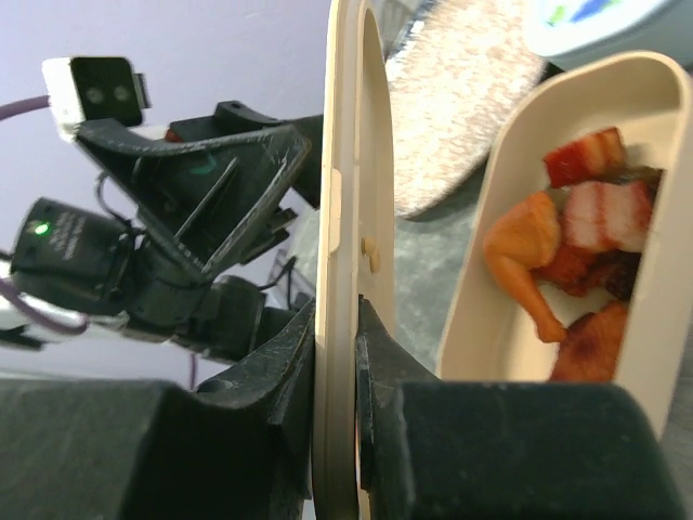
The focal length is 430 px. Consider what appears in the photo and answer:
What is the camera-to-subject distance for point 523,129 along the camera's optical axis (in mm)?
231

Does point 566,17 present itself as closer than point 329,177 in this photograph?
No

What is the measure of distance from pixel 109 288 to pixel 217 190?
13.5cm

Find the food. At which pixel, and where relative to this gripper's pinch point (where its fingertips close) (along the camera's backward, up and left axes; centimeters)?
[574,249], offset (-3.4, 2.2, -10.0)

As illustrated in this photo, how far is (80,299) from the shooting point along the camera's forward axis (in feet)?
0.912

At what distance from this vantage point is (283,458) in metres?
0.067

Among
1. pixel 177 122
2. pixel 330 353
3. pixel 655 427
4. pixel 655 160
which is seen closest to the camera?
pixel 330 353

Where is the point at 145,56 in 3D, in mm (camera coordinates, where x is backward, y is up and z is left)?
(-627, 299, 311)

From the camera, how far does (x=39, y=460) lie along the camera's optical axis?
0.030 meters

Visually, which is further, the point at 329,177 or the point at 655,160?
the point at 655,160

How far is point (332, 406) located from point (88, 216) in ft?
0.822

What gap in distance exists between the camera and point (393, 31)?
0.569 meters

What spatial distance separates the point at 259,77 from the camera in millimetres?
686

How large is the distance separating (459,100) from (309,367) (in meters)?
0.322

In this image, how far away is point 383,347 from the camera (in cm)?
9.9

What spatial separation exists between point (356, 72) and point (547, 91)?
5.54 inches

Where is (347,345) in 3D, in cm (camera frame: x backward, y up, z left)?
(-10.4, -2.1, 0.2)

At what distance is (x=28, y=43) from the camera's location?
0.576 meters
